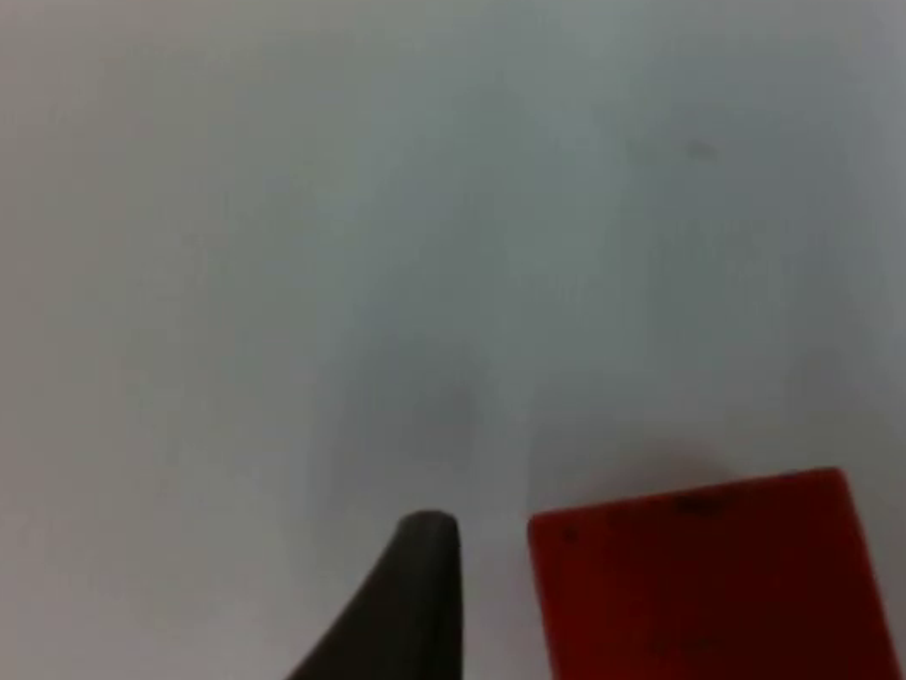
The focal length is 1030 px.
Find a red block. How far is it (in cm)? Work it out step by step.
Position in the image: (739, 582)
Edges: (546, 622), (873, 574)
Size in pixels = √((873 − 546)² + (622 − 574)²) = 331 px
True size ≈ 4.6 cm
Depth = focal length × true size ÷ size in pixels = 1030 × 4.6 ÷ 331 = 14.3 cm
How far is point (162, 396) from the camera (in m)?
0.203
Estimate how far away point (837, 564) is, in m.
0.146
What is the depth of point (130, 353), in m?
0.206
